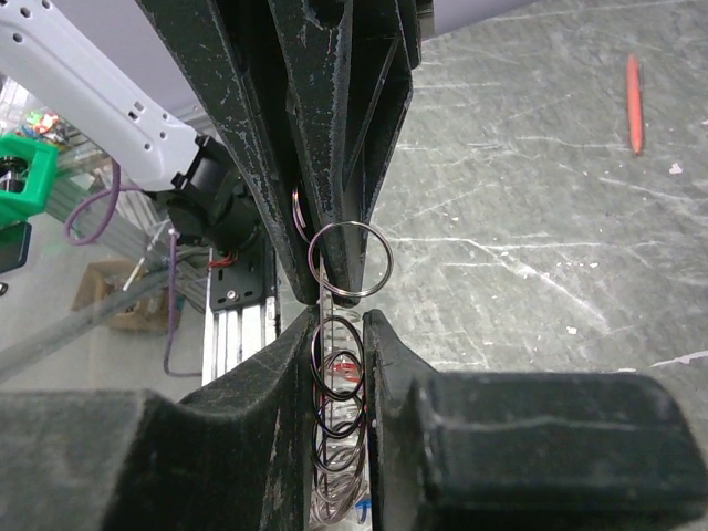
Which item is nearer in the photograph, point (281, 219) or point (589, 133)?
point (281, 219)

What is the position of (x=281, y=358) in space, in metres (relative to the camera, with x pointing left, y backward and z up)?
(0.018, -0.097, -0.022)

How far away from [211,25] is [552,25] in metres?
0.61

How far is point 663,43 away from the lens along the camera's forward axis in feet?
1.67

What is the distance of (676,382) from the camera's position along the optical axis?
0.35m

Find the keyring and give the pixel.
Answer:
[337,371]

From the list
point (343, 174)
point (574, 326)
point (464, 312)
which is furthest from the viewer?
point (464, 312)

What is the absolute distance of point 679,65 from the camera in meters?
0.49

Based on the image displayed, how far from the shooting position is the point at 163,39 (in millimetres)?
100

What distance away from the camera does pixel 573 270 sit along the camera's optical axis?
41.6 cm

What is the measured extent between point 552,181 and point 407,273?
0.18 m

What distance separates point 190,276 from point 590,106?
53.2 centimetres

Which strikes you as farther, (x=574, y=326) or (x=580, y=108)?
(x=580, y=108)

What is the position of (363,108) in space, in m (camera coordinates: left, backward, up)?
(0.000, -0.120, 0.042)

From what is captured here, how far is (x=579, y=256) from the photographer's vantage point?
42.1cm

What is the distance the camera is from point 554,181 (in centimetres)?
46.5

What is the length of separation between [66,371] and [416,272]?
467 mm

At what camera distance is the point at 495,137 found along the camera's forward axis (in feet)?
1.69
